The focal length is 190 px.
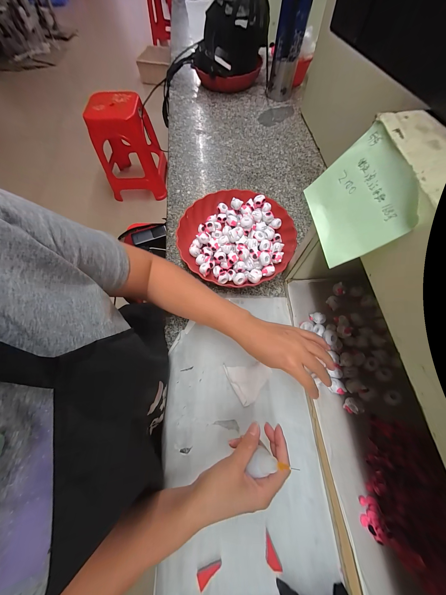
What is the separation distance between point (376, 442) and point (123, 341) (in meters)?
0.383

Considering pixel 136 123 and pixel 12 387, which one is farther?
pixel 136 123

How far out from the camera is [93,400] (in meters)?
0.170

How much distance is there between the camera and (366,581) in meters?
0.233

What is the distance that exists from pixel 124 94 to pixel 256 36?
105.4 centimetres

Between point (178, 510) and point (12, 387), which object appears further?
point (178, 510)

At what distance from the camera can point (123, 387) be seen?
0.199 m

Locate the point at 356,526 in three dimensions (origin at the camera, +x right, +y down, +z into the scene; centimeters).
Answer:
(17.6, 30.2, 25.5)

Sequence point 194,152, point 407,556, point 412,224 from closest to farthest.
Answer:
point 412,224, point 407,556, point 194,152

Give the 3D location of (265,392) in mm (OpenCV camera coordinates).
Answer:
(76, 170, 344)

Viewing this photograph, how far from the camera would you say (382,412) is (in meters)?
0.298

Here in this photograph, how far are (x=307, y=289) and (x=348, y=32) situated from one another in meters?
0.308

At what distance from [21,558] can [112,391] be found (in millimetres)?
103

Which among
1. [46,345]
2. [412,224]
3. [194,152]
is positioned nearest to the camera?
[412,224]

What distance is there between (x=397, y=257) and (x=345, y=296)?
0.245m

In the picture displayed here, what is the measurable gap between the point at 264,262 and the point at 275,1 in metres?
1.180

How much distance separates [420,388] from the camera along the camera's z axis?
0.446 feet

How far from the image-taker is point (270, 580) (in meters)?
0.245

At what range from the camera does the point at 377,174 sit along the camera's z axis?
151 mm

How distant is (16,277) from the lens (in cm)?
15.2

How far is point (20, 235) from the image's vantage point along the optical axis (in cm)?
15.0

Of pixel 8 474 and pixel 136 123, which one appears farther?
pixel 136 123

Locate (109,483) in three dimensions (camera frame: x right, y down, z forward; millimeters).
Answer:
(-102, 167, 174)
